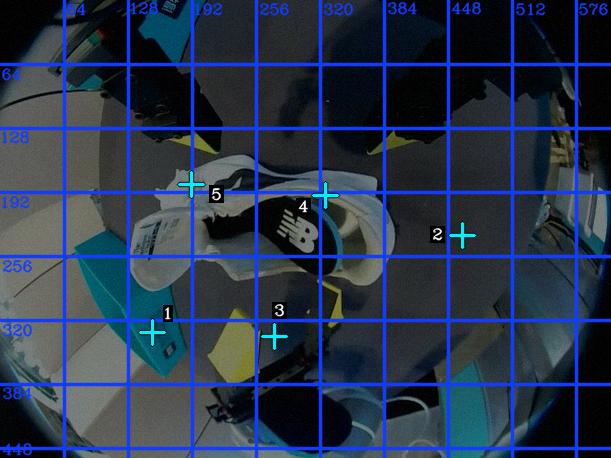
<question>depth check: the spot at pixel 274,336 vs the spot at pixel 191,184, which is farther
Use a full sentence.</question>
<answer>Looking at the spot at pixel 274,336 and the spot at pixel 191,184, the one further back is the spot at pixel 274,336.</answer>
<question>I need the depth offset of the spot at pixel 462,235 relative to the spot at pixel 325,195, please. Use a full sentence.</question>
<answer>Relative to the camera, the spot at pixel 462,235 is deeper than the spot at pixel 325,195 by 4.8 centimeters.</answer>
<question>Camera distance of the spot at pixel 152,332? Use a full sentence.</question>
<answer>The picture puts the spot at pixel 152,332 at a depth of 33.2 centimeters.</answer>
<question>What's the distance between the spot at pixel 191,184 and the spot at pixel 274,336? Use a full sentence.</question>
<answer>The distance from the spot at pixel 191,184 to the spot at pixel 274,336 is 30.8 centimeters.</answer>
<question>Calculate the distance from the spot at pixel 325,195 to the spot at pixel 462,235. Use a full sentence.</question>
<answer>The spot at pixel 325,195 and the spot at pixel 462,235 sit about 20.9 centimeters from each other.</answer>
